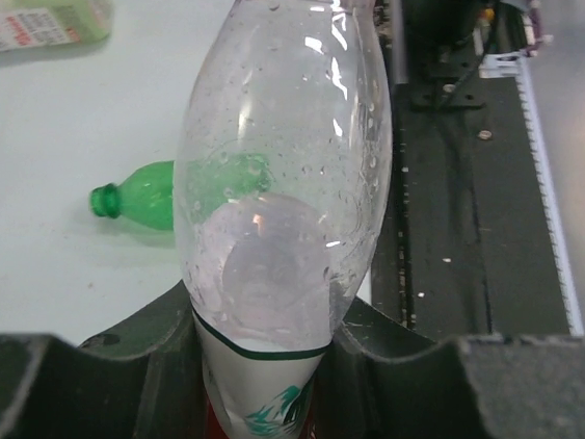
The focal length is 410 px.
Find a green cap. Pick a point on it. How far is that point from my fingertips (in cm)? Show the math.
Where the fingertips would meet: at (261, 262), depth ≈ 14.9 cm
Green cap: at (104, 198), depth ≈ 35.6 cm
Forward = object depth - fingertip depth = 35.6 - 14.9 = 20.7 cm
Right of the fingertips ≈ -14.0 cm
Down from the fingertips ≈ -3.2 cm
Total distance = √(forward² + right² + down²) = √(20.7² + (-14.0)² + (-3.2)²) = 25.2 cm
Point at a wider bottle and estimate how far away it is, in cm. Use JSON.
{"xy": [291, 86], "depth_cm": 7.3}
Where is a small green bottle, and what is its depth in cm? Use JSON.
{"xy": [141, 200], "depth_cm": 34.6}
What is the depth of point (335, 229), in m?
0.080
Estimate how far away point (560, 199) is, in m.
0.352
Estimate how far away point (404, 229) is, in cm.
35.6
